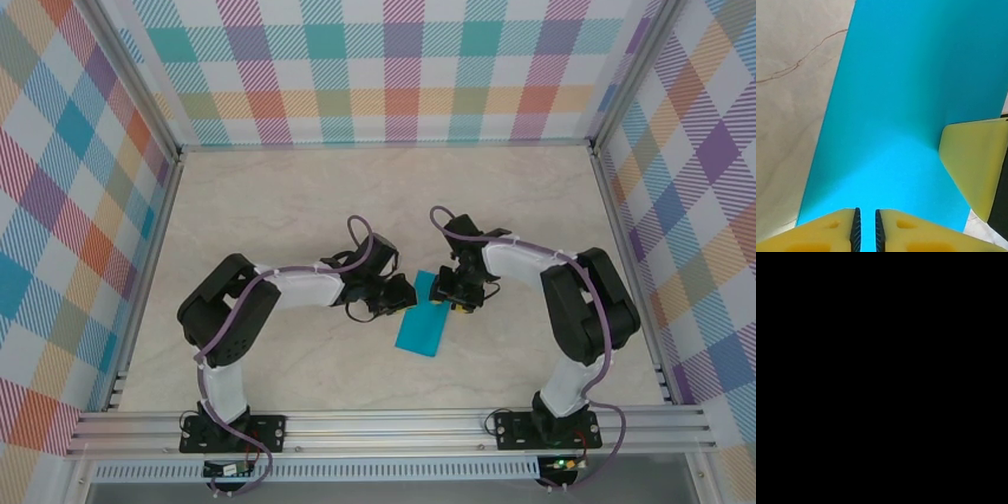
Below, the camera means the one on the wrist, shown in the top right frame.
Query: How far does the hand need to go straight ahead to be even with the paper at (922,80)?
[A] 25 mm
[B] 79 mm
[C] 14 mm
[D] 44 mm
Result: [D] 44 mm
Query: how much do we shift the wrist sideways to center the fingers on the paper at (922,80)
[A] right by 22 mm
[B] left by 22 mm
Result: [A] right by 22 mm
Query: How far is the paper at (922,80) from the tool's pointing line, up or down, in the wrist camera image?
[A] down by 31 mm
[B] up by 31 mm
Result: [B] up by 31 mm
